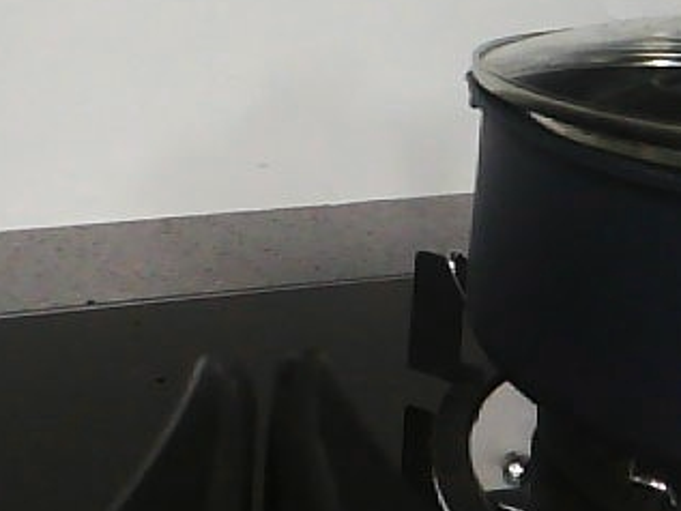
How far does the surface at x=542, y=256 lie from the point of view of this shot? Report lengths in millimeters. The depth is 296 millimeters.
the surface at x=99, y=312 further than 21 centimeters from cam yes
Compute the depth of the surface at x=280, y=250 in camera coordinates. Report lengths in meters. It's 0.536 meters away.
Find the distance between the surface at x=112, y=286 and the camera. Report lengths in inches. Approximately 19.6 inches.
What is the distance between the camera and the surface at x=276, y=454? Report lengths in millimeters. 96 millimeters, roughly.
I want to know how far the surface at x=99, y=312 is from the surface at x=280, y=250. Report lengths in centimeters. My estimate is 10.6 centimeters.
